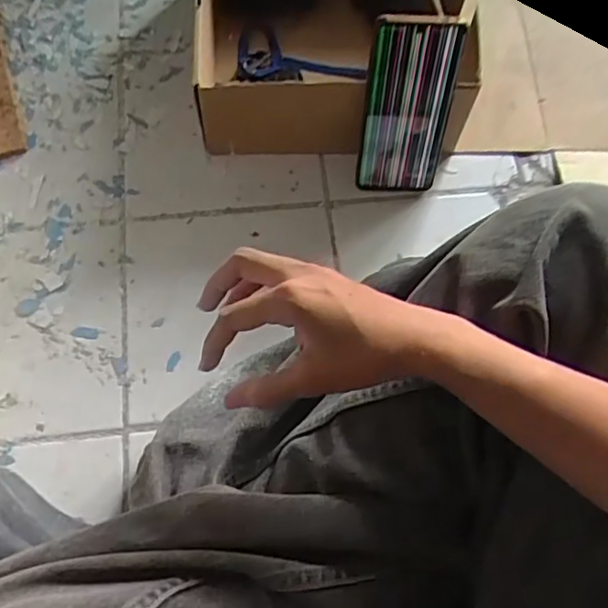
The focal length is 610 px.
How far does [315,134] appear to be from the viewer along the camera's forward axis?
1.937 ft

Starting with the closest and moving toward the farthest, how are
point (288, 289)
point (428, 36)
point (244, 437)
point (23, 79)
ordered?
point (288, 289) < point (244, 437) < point (428, 36) < point (23, 79)

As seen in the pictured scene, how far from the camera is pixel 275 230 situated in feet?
1.977

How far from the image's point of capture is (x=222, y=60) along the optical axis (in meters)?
0.683

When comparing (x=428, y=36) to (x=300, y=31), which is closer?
(x=428, y=36)

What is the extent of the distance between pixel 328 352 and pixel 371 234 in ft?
0.959

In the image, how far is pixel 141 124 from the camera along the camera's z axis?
2.075ft

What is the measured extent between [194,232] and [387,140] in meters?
0.204

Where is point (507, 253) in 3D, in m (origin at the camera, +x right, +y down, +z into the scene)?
(0.125, -0.031, 0.372)

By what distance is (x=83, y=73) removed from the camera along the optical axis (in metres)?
0.652

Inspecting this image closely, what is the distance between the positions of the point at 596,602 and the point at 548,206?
235 mm

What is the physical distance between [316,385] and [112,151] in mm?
406

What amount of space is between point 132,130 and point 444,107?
31.3 centimetres

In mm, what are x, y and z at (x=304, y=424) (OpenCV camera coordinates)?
(0, 85, 431)

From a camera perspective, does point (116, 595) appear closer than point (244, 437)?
Yes

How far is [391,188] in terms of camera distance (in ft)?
1.989

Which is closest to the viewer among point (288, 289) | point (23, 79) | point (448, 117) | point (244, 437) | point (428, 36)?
point (288, 289)

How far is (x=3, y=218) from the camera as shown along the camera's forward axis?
590 mm

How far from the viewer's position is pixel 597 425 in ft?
1.025

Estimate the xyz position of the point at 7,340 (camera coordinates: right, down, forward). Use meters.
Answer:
(-0.268, 0.033, 0.550)

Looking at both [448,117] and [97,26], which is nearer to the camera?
[448,117]

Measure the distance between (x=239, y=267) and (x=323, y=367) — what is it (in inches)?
3.24

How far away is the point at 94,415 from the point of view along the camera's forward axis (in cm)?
52.9
